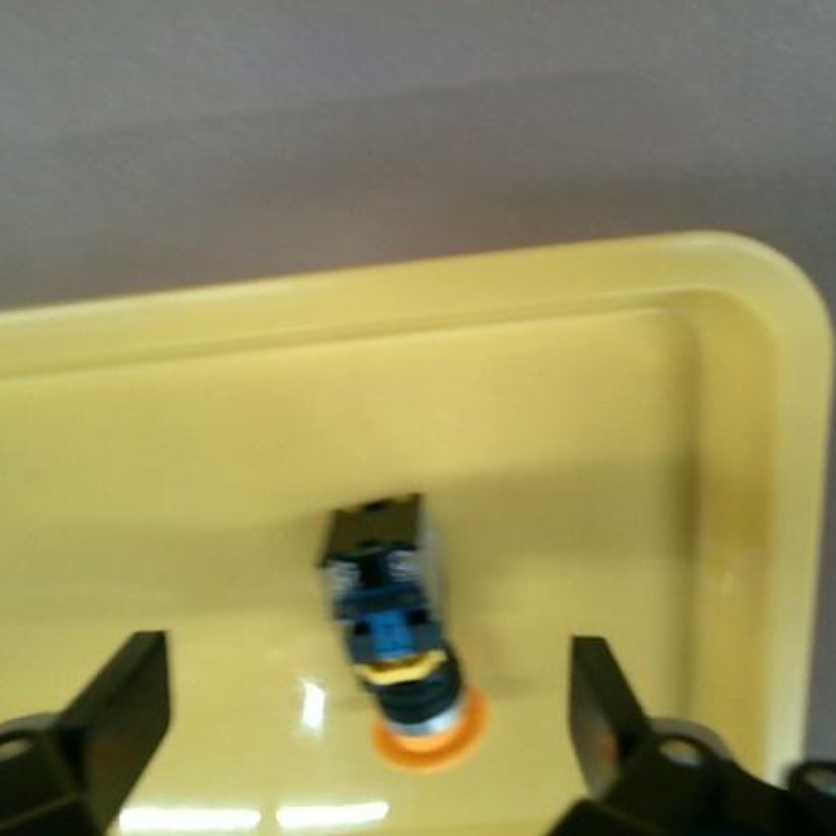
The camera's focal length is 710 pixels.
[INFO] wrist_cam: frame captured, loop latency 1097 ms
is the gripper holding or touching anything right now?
no, its fingers are open and nothing is between their tips.
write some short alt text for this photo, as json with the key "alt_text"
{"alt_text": "a small black, blue and orange part lying in a yellow tray, with dark gripper fingers at the bottom edge"}
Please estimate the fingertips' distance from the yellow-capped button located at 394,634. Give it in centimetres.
About 3.3 centimetres.
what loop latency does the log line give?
1097 ms
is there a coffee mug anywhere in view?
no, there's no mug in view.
